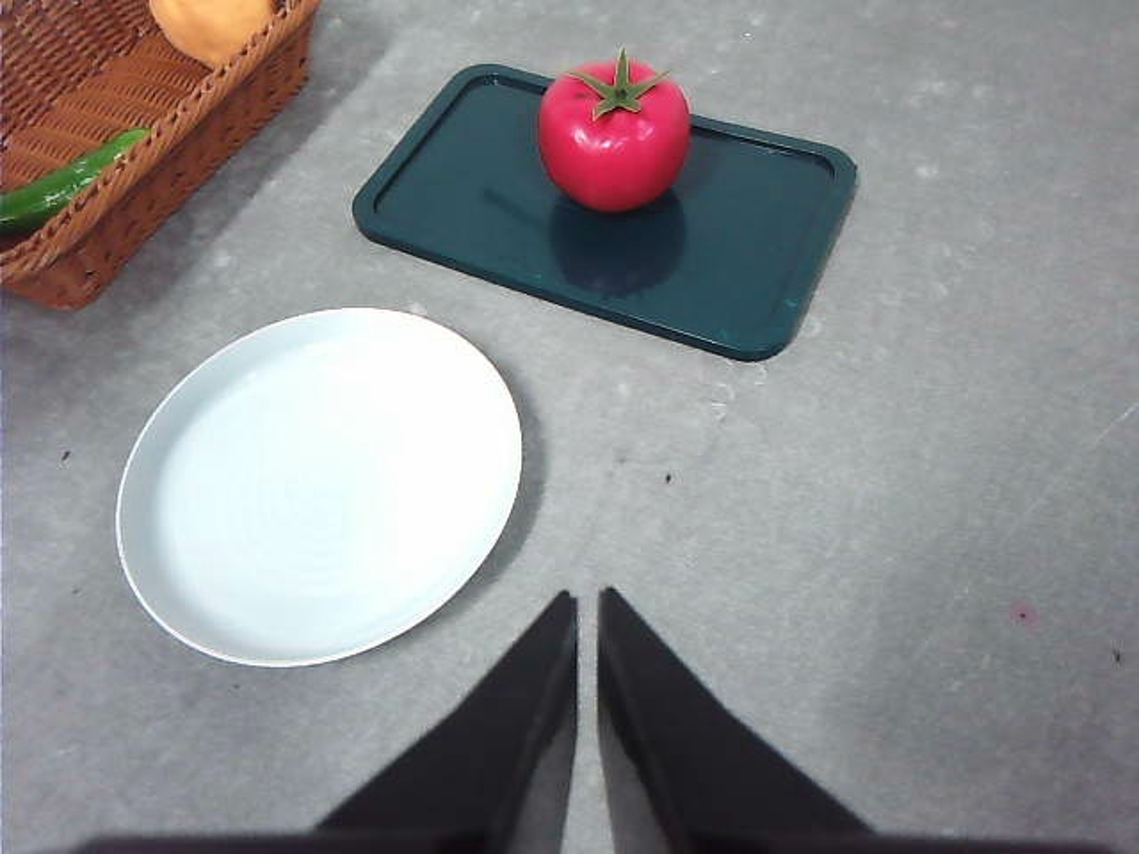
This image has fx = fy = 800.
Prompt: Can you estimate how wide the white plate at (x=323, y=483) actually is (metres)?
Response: 0.183 m

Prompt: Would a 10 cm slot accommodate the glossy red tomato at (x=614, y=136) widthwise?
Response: yes

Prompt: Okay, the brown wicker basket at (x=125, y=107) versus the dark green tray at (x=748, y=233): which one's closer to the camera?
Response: the dark green tray

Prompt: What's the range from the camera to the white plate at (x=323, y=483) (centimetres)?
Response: 38.0 cm

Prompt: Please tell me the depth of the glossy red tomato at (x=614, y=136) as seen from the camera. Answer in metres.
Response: 0.411 m

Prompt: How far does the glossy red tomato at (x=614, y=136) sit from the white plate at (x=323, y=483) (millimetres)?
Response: 226 mm

